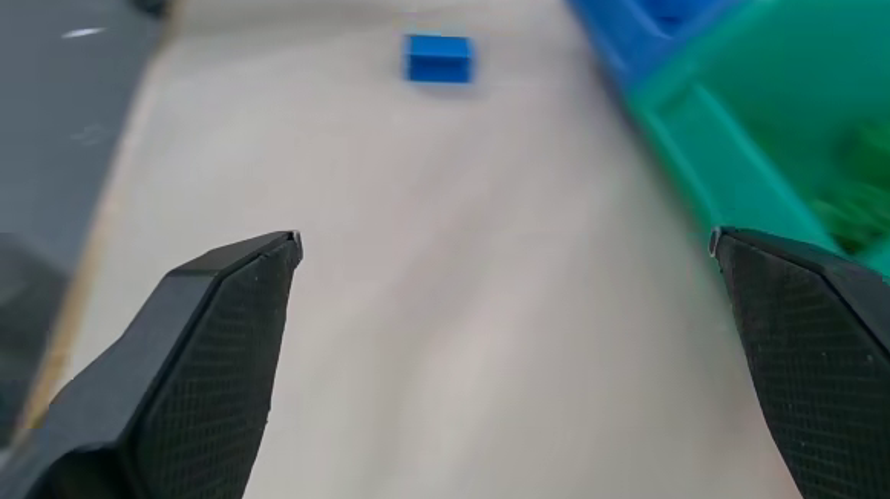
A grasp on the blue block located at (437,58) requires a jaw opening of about 2.1 centimeters.
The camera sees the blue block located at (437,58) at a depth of 27.5 centimeters.
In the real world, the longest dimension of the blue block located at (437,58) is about 3.1 centimeters.
